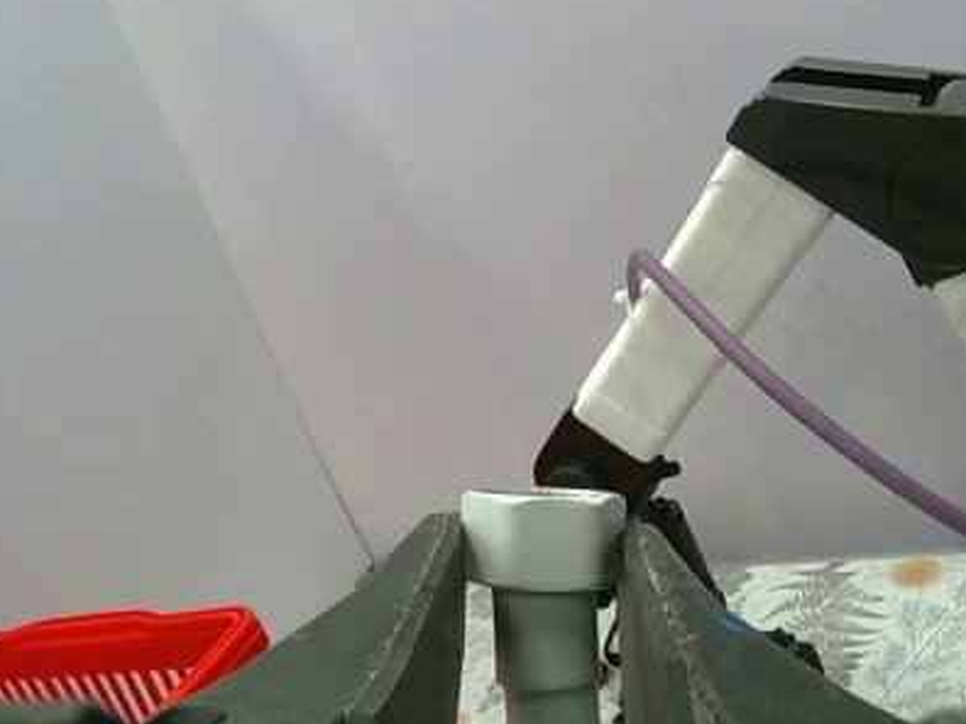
(1) Compared with the left side of the image, does the right side show less or more of the red basket located at (133, 661)?
Solution: Less.
(2) To find the red basket located at (133, 661) in a copy of this photo flipped top-to-bottom, should you look on the right or left?
Solution: Left.
